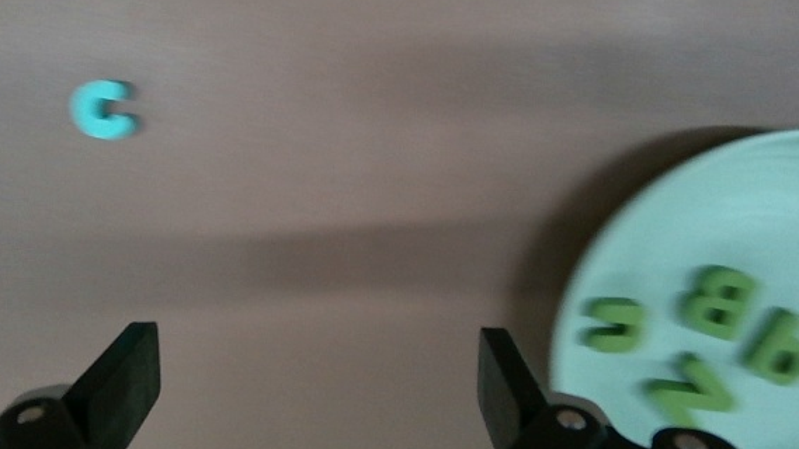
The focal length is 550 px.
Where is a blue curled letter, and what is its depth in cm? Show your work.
Position in the image: (89, 105)
Endpoints: (103, 80), (103, 138)
Span in pixels = 138 − 80 = 58 px
True span ≈ 2.4 cm
Distance = focal length × true span ÷ span in pixels = 550 × 2.4 ÷ 58 = 22.8 cm
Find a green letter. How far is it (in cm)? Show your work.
Position in the image: (712, 310)
Endpoints: (703, 331), (732, 269)
Span in pixels = √((732 − 703)² + (331 − 269)²) = 68 px
True span ≈ 3.1 cm
Distance = focal length × true span ÷ span in pixels = 550 × 3.1 ÷ 68 = 25.1 cm
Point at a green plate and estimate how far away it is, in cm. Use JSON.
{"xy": [676, 334], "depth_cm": 24.9}
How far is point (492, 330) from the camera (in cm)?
14.4
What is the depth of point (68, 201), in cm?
24.4
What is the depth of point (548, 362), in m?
0.26
